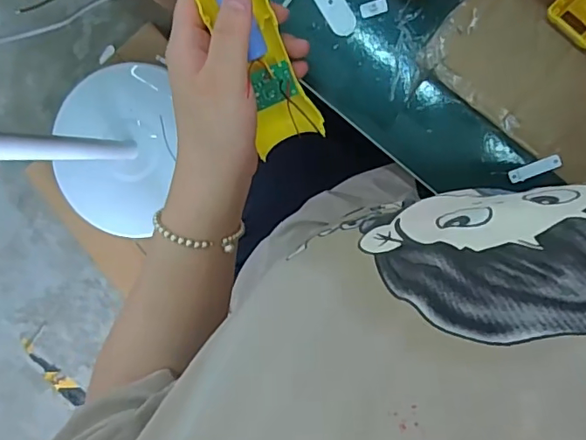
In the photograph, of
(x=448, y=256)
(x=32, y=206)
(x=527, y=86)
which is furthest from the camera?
(x=32, y=206)

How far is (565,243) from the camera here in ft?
0.725

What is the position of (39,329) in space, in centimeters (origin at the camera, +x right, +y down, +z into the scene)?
(-62.5, 26.8, 128.7)

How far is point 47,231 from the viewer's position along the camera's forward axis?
4.156 ft

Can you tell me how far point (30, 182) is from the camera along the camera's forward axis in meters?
1.222

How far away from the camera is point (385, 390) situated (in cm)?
18.4

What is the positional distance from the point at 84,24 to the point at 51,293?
0.646m

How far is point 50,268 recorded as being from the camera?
4.196 ft

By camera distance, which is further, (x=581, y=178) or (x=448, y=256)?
(x=581, y=178)

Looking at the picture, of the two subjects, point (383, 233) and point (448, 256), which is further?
point (383, 233)

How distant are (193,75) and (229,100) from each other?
0.088 ft

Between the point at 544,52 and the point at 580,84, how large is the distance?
0.035m

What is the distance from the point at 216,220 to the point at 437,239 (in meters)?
0.140

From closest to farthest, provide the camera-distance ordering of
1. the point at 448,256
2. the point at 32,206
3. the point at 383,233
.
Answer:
1. the point at 448,256
2. the point at 383,233
3. the point at 32,206

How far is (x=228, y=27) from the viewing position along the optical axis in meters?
0.284

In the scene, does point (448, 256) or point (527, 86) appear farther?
point (527, 86)

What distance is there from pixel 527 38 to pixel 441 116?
0.267 ft

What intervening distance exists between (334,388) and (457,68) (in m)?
0.284

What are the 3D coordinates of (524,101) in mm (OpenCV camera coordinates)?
(174, -90, 382)

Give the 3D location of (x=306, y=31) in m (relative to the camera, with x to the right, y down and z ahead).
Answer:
(0.011, -0.149, 0.399)

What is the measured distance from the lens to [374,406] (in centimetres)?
18.1

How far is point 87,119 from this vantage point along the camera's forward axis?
42.76 inches

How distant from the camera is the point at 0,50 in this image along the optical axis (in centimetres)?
111.4
